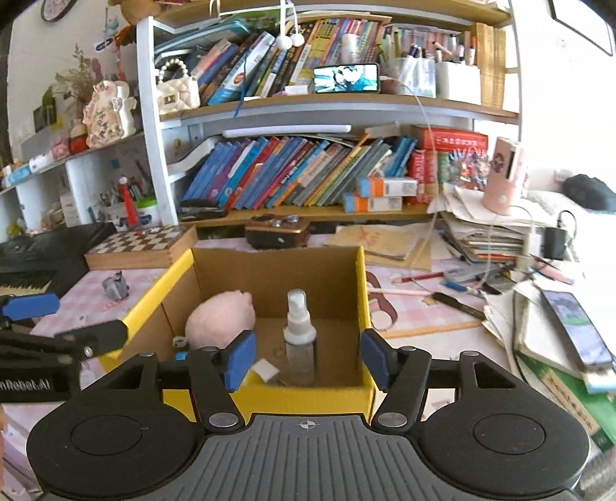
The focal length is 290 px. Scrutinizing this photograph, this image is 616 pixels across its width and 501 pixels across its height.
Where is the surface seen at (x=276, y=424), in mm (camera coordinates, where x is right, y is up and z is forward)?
(-7, -33, 54)

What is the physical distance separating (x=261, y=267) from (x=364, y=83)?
47.0 cm

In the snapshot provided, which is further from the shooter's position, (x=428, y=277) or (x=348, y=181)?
(x=348, y=181)

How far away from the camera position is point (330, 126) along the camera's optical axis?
63.3cm

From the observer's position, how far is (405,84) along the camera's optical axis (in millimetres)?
506

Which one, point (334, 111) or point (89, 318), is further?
point (334, 111)

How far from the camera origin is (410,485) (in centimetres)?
3.7

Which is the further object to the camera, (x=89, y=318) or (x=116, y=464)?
(x=89, y=318)

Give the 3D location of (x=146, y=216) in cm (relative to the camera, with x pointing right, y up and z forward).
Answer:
(-48.2, 15.0, 74.3)

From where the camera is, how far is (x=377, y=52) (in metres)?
0.544

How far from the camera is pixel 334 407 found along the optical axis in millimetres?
181

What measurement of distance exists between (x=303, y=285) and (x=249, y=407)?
212mm

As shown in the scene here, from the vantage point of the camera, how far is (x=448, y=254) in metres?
0.555

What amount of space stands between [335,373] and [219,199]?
0.589 m

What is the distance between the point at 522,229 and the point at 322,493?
62.4 cm

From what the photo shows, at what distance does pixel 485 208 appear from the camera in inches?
21.54

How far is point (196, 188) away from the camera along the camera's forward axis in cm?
73.2

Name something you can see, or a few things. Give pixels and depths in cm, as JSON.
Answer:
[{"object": "box", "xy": [362, 278], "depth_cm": 28.7}]
